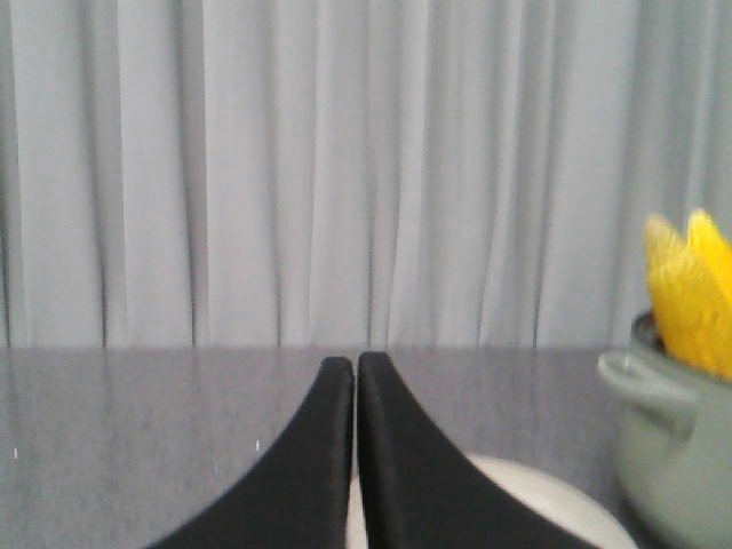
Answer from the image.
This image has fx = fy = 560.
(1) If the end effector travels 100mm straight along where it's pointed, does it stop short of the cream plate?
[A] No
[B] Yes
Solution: B
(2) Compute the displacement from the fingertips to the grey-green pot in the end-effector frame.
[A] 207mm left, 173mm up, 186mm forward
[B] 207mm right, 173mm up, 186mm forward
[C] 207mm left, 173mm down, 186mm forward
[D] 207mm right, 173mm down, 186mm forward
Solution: D
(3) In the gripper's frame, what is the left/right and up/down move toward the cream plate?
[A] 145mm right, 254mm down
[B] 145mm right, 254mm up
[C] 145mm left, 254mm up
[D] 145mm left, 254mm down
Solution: A
